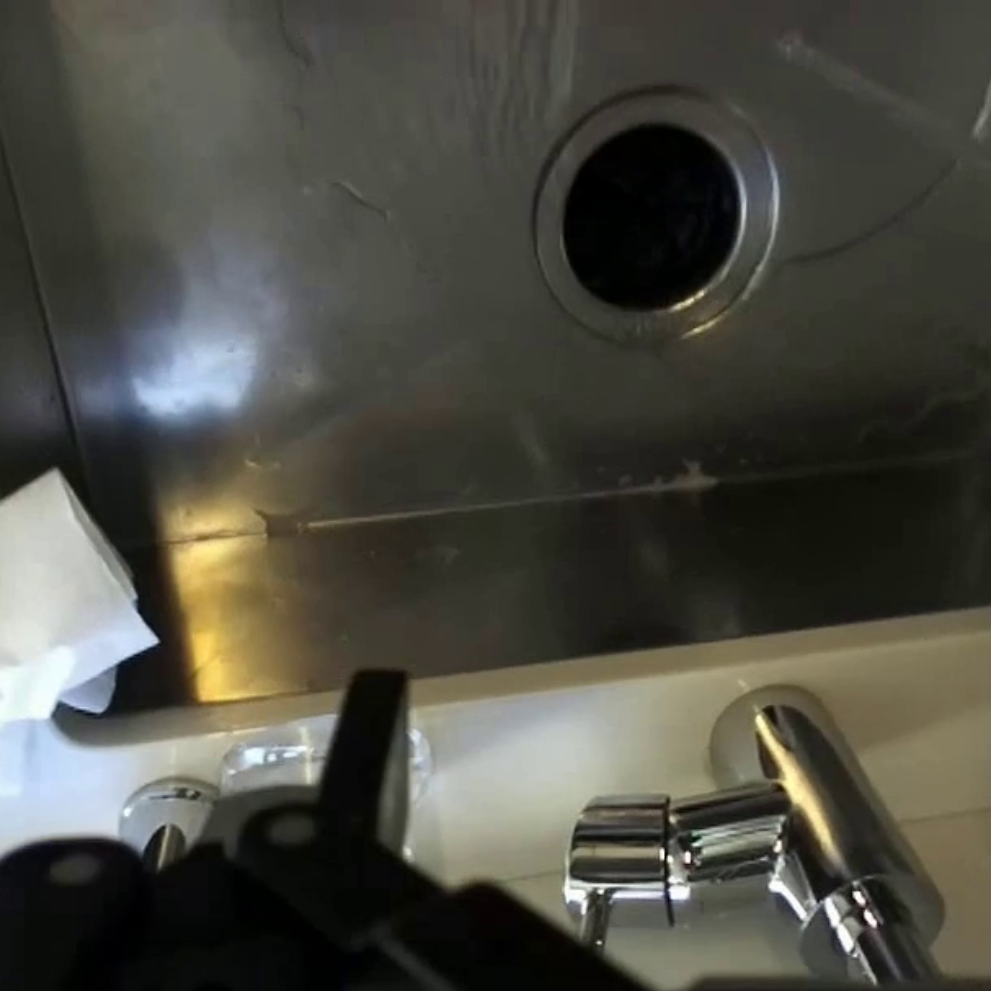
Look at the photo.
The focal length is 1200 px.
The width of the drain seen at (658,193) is 4.6 in.
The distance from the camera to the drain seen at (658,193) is 22.1 in.
